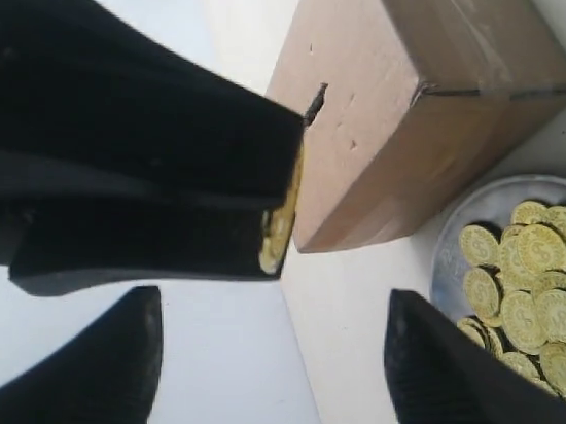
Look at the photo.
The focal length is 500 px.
Which of the two, the spot at pixel <465, 100> or the spot at pixel <505, 145>, is further from the camera?
1) the spot at pixel <505, 145>
2) the spot at pixel <465, 100>
1)
Can you tell me whether the spot at pixel <120, 247> or the spot at pixel <484, 281> is closer to the camera?
1) the spot at pixel <120, 247>
2) the spot at pixel <484, 281>
1)
What depth would a depth sensor at the camera report for the spot at pixel <283, 22>?
1) 112 cm
2) 60 cm
2)
What's the depth to the spot at pixel <383, 313>?
1) 28 cm
2) 48 cm
2)
How far off is the spot at pixel <104, 254> from whoever took this picture?
1) 7 cm
2) 28 cm
3) 14 cm
4) 55 cm
3)
Could you tell me how far apart the spot at pixel <283, 22> and the spot at pixel <120, 247> really are?
1) 5 cm
2) 24 cm
3) 52 cm
4) 11 cm
3)
Distance, the spot at pixel <383, 313> to the spot at pixel <104, 254>?
1) 70 cm
2) 131 cm
3) 38 cm
4) 20 cm
3)
